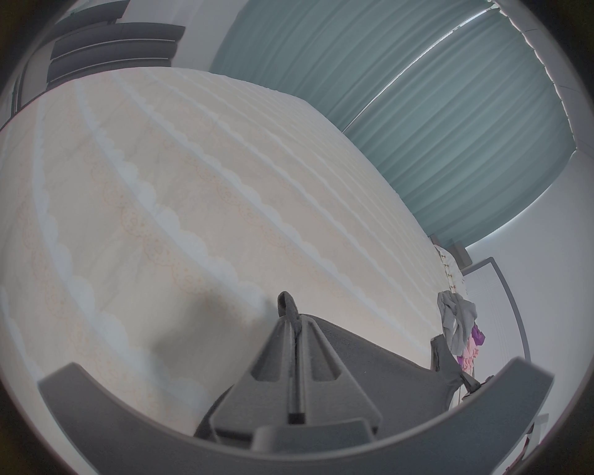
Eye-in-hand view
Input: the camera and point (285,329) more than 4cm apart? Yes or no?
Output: yes
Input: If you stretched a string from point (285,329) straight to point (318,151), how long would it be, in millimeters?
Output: Around 379mm, point to point.
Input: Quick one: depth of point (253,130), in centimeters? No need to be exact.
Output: The depth is 23cm.
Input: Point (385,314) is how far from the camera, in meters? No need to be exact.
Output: 0.20m.
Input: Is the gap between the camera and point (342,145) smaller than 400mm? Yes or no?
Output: no
